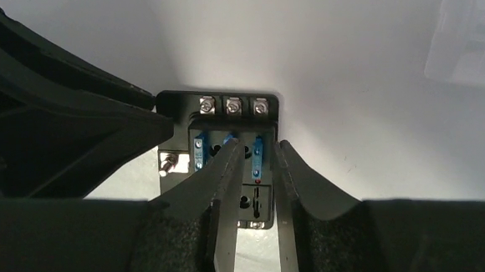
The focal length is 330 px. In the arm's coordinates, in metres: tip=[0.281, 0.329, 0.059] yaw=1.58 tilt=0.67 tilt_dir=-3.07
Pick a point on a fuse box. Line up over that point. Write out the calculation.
Fuse box: pixel (232, 107)
Spot straight below the gripper: (257, 126)
Offset right in the picture ≈ -0.014 m
Offset up in the picture ≈ 0.009 m
Picture right, in the arm's axes = (cos(yaw), sin(yaw)) = (cos(1.58), sin(1.58)) = (-0.009, 1.000)
Picture up, in the arm's axes = (-sin(yaw), cos(yaw)) = (-1.000, -0.009)
Move = offset right × picture right + offset up × picture up = -0.014 × (-0.009, 1.000) + 0.009 × (-1.000, -0.009) = (-0.009, -0.014) m
New position = tip + move = (0.281, 0.329) + (-0.009, -0.014) = (0.272, 0.315) m
Distance to move = √((-0.009)² + (-0.014)²) = 0.017 m
Lined up before moving (within 0.02 m)? 0.017 < 0.02, so yes
